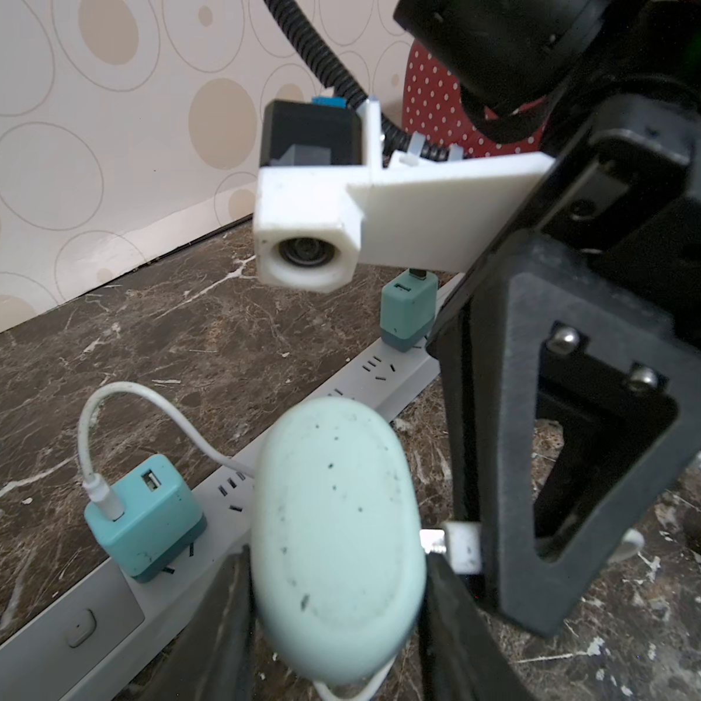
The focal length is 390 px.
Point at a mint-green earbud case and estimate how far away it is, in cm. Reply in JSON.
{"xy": [337, 510], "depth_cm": 8.5}
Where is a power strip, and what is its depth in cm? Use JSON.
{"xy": [70, 624], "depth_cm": 18.3}
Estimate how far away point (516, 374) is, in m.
0.099
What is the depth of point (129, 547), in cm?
17.5
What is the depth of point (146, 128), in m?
0.476
